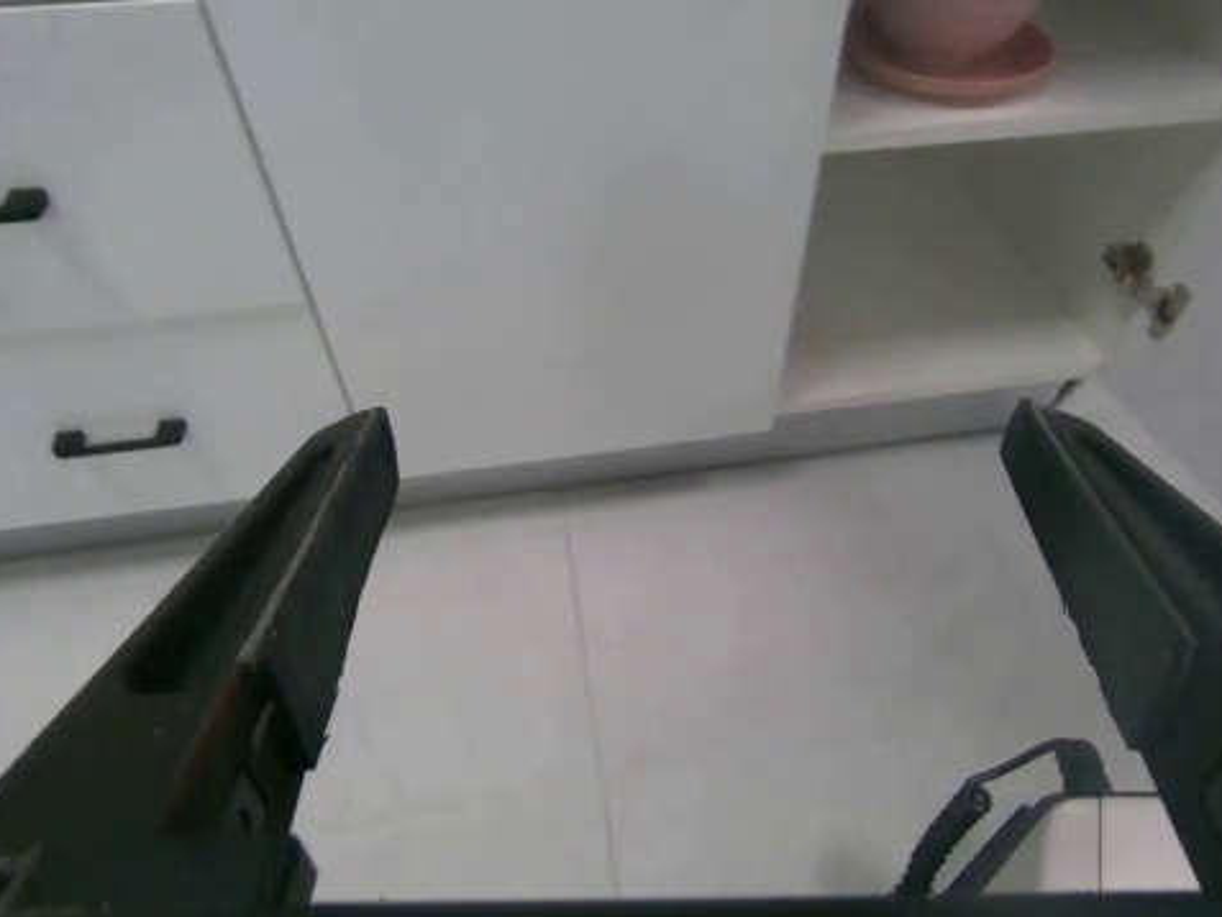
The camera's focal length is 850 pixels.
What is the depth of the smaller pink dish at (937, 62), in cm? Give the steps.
Physical span: about 15.2 cm
Endpoints: (856, 61), (1048, 64)
Span in the image = sqrt((1048 - 856)^2 + (64 - 61)^2) = 192 px
Depth = focal length * physical span / span in the image = 850 * 15.2 / 192 = 67.3 cm
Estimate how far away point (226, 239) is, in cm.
58.5
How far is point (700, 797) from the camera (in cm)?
73.0
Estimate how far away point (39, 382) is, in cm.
65.2
